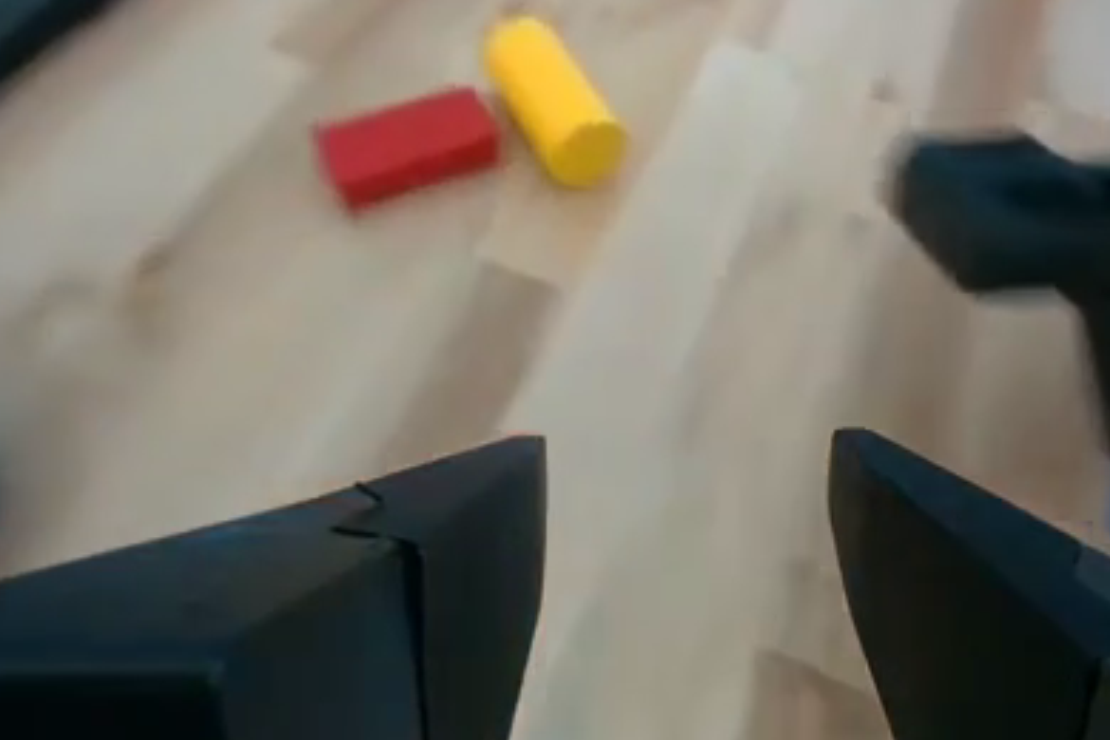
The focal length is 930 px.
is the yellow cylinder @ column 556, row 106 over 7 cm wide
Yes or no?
No.
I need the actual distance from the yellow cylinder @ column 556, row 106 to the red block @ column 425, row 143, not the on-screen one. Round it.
Roughly 5 cm.
